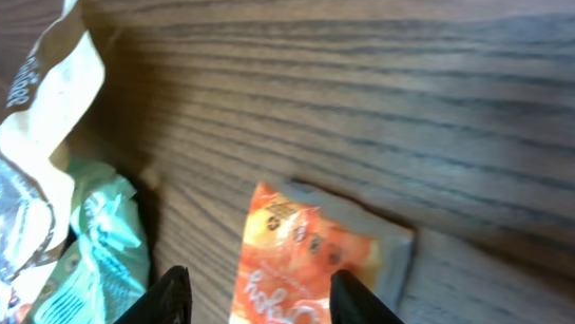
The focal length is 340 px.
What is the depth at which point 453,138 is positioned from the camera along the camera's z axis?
0.110 meters

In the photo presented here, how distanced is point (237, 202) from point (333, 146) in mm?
55

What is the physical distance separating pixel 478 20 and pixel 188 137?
0.132 metres

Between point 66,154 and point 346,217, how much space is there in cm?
13.6

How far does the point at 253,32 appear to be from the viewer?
14.8cm

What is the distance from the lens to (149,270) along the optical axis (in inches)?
7.57

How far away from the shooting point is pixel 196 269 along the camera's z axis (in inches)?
7.02

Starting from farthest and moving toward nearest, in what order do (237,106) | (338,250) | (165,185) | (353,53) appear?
(165,185) → (237,106) → (353,53) → (338,250)

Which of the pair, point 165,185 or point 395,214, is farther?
point 165,185

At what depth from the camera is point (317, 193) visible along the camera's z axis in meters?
0.130

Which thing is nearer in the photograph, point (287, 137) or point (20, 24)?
point (287, 137)

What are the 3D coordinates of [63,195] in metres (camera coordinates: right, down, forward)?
(-0.113, 0.017, 0.166)

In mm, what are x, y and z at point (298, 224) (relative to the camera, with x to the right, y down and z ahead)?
(3, 20, 112)

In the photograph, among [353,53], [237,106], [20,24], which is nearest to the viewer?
[353,53]

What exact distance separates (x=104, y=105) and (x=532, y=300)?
9.13 inches

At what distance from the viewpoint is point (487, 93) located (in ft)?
0.343

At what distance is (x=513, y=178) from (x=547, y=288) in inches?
1.26

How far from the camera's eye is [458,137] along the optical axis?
110 millimetres

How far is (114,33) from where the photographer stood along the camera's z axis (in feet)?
0.666

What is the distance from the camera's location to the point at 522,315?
0.104 meters

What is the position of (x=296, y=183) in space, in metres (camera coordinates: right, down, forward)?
(0.004, 0.009, 0.141)

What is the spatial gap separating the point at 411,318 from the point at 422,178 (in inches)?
1.93

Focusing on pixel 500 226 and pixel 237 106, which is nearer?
pixel 500 226
